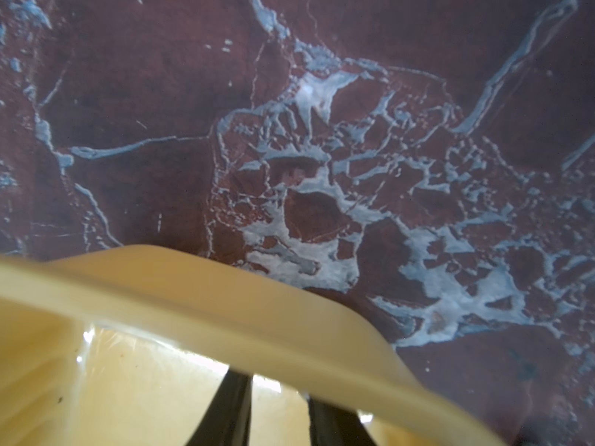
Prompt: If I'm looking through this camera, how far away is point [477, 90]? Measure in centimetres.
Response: 10.1 centimetres.

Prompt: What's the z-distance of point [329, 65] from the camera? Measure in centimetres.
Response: 9.8 centimetres.

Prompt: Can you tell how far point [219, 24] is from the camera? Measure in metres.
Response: 0.095 metres.

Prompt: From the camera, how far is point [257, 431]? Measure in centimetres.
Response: 11.4 centimetres.

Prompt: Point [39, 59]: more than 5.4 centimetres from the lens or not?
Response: Yes.

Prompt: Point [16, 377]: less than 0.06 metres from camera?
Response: No.

